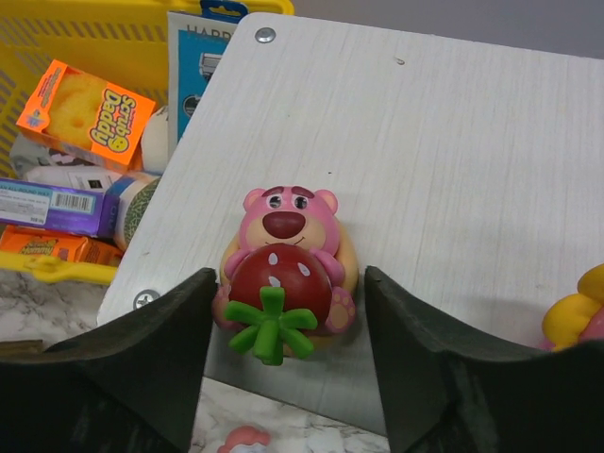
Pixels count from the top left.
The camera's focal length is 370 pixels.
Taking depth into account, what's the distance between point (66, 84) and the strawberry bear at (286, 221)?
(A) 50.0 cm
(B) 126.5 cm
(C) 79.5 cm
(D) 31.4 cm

A

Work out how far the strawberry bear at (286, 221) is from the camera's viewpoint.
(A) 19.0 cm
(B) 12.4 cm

B

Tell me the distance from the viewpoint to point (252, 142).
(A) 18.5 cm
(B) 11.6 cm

A

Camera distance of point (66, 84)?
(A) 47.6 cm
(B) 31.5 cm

A

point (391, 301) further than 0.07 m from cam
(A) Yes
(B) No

A

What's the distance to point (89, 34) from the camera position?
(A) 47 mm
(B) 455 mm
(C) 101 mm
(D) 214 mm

B

